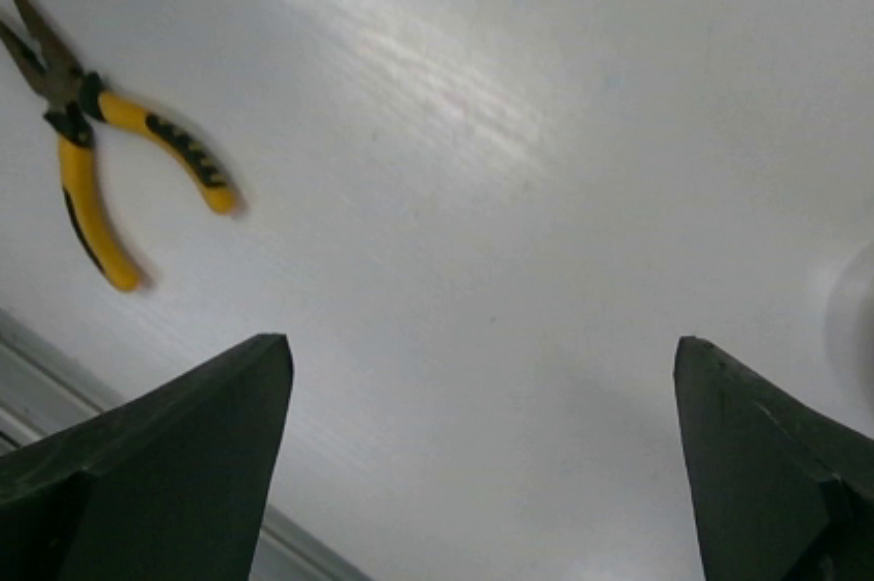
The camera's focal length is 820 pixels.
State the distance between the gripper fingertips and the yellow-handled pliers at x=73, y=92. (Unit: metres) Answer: 0.332 metres
